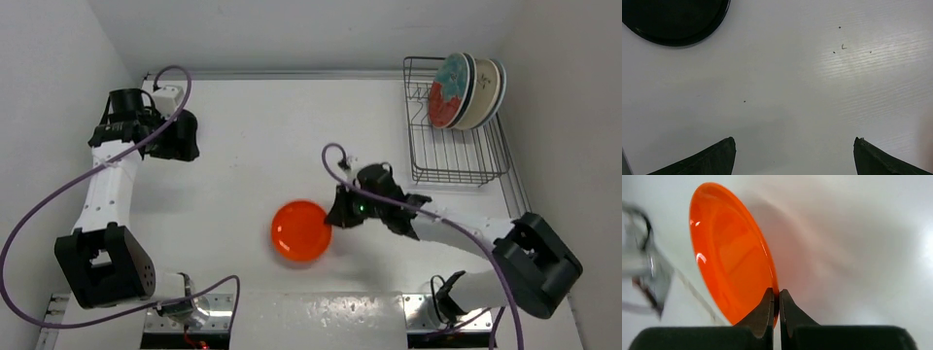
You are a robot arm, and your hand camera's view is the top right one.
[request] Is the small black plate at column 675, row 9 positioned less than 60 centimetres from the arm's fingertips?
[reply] yes
